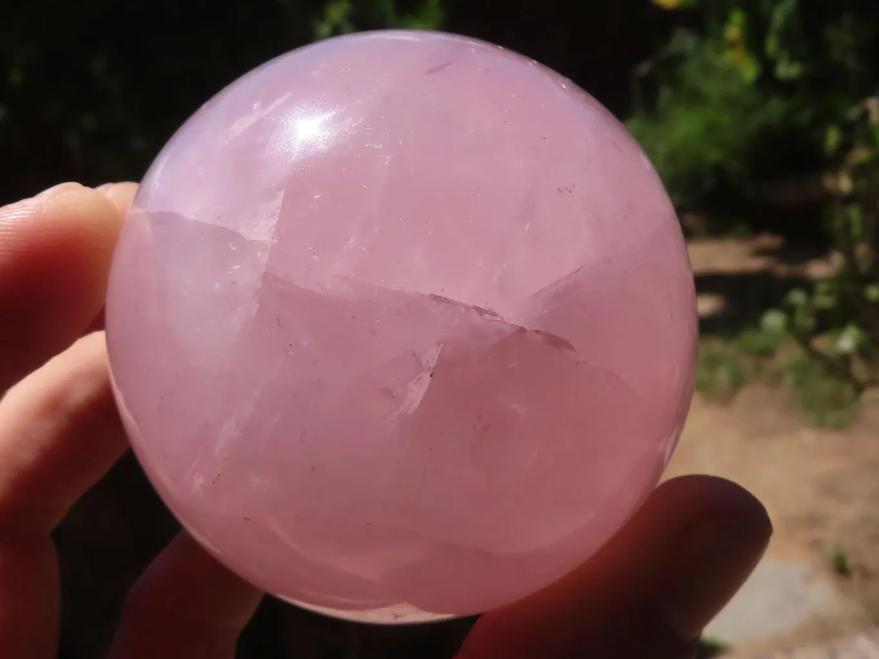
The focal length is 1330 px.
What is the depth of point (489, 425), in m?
0.14
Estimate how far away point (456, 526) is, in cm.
14.1
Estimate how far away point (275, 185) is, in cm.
14.1
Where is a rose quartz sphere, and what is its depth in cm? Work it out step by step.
Location: (401, 326)
Edge pixels: (278, 58), (524, 594)
Apparent size = sqrt((524 - 278)**2 + (594 - 58)**2) = 590 px
Actual size ~ 6.3 cm
Depth = focal length * actual size / apparent size = 1330 * 6.3 / 590 = 14.2 cm
